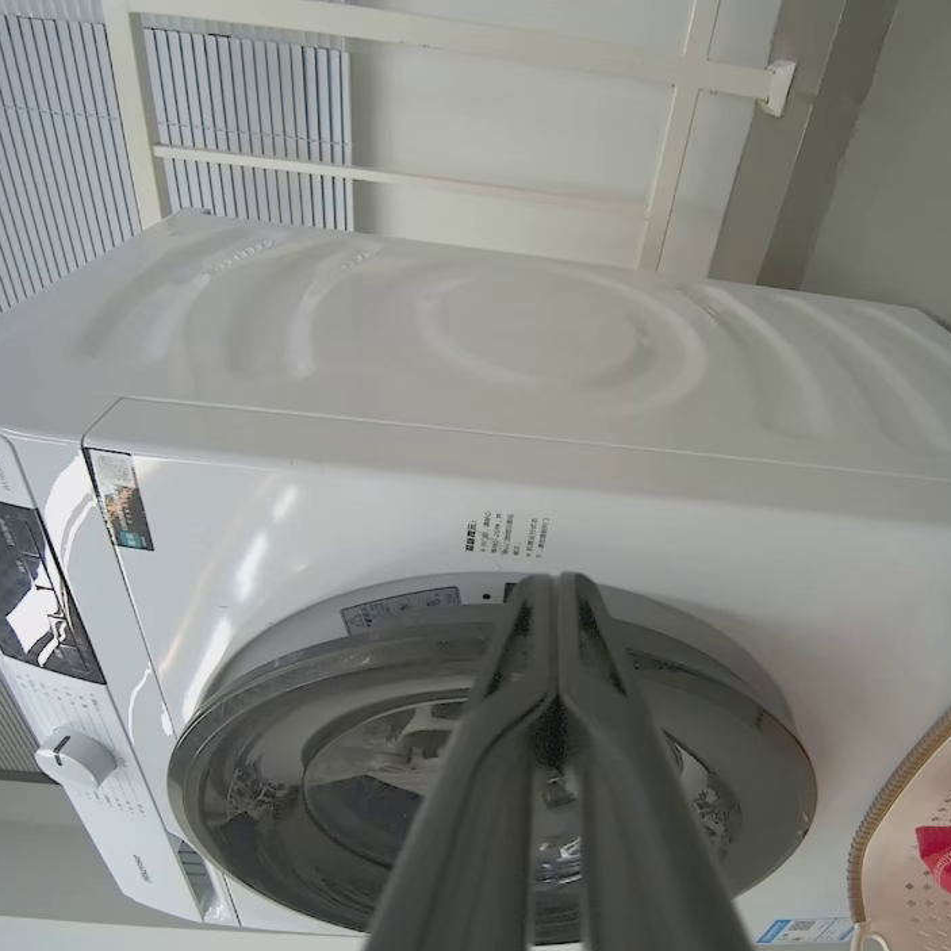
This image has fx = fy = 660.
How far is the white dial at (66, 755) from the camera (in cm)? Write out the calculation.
Real size ≈ 5.6 cm
Opposite edges: (43, 744), (107, 776)
Size in the image = √((107 − 43)² + (776 − 744)²) = 72 px
Distance = focal length × real size ÷ size in the image = 660 × 5.6 ÷ 72 = 51.3 cm
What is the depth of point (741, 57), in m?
1.079
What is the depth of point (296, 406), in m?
0.414
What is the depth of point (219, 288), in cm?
54.4
